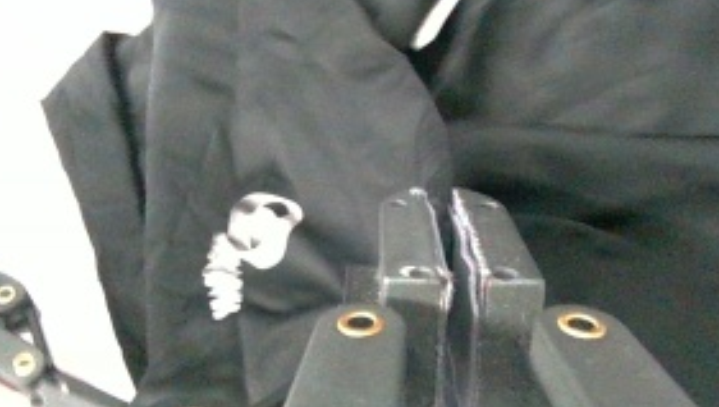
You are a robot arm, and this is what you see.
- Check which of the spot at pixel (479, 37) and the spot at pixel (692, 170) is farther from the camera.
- The spot at pixel (479, 37).
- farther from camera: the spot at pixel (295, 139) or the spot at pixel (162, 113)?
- The spot at pixel (162, 113).
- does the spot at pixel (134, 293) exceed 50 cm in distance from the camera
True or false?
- False.
